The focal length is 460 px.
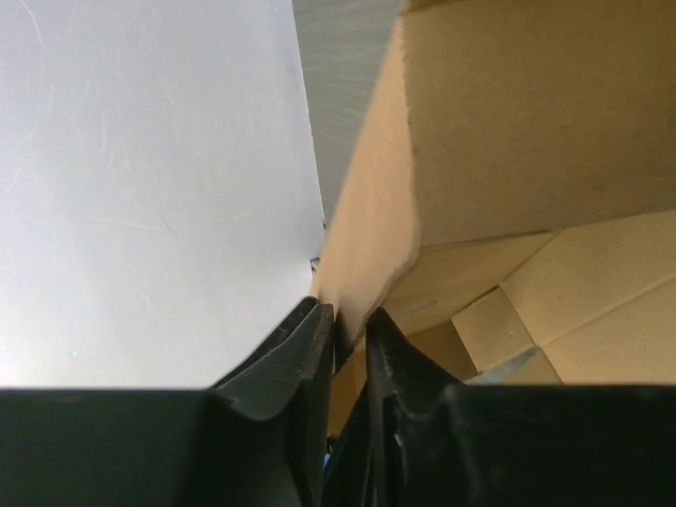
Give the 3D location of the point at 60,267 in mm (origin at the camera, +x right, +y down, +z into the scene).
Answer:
(-392, 20, 658)

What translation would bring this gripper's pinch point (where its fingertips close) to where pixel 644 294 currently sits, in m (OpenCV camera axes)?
(0.176, 0.004, 0.108)

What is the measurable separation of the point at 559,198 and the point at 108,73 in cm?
65.9

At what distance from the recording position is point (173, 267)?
0.728 meters

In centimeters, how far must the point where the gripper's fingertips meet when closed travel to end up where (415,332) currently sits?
26.2

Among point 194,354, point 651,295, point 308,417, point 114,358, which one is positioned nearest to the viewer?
point 308,417

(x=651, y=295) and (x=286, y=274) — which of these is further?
(x=286, y=274)

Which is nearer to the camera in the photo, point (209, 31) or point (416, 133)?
point (416, 133)

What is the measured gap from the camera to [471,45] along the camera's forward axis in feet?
0.314

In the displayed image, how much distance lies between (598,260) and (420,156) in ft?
0.789

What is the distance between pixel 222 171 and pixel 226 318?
25.5 cm

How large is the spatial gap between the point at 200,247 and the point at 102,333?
7.72 inches

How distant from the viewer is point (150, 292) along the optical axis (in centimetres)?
72.6

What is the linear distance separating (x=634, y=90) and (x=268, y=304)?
0.768m

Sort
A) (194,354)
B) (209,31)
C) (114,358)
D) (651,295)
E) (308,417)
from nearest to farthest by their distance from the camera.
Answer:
(308,417), (651,295), (209,31), (114,358), (194,354)

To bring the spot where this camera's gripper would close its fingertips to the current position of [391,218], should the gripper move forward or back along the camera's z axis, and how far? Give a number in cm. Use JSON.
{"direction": "back", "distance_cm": 4.8}

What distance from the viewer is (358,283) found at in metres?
0.126

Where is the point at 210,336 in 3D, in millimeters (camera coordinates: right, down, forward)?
(-220, 144, 798)

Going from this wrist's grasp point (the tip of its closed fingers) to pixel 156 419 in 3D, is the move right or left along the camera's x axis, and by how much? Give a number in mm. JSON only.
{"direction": "left", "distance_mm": 16}

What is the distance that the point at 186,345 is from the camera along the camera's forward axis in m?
0.784

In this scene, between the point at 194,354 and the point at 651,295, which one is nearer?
the point at 651,295

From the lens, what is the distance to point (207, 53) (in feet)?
2.119

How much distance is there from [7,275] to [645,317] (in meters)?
0.731

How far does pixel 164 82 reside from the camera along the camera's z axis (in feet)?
2.084

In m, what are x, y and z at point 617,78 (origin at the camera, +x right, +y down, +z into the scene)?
(0.059, -0.037, 0.093)

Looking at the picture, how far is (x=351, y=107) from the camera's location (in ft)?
1.712

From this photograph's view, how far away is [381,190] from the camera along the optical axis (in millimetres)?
108
